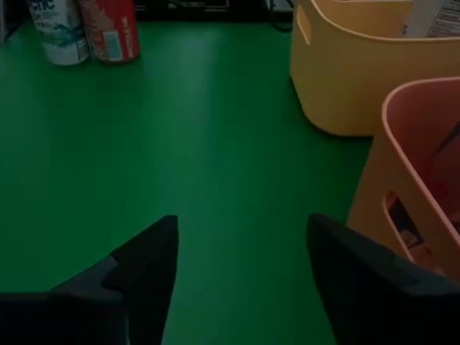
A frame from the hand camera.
Does the hand have to go higher or lower in its camera image to point at the red can located at <110, 18>?
A: up
B: down
Answer: A
alignment move for the white can located at <443, 18>?
A: 0.185 meters to the right; 0.087 meters down
B: 0.185 meters to the left; 0.087 meters up
C: 0.185 meters to the right; 0.087 meters up
D: 0.185 meters to the left; 0.087 meters down
Answer: C
Find the left/right offset of the red can located at <110, 18> relative to the tips of the gripper.
A: 0.127 meters to the left
B: 0.127 meters to the right
Answer: A
how far to the yellow bin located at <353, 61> from the fingertips
A: 0.223 meters
B: 0.363 meters
Answer: A
Estimate how far from the lens the white can located at <443, 18> is.
A: 0.056 meters
B: 0.119 meters
C: 0.543 meters
D: 0.255 meters
Answer: D
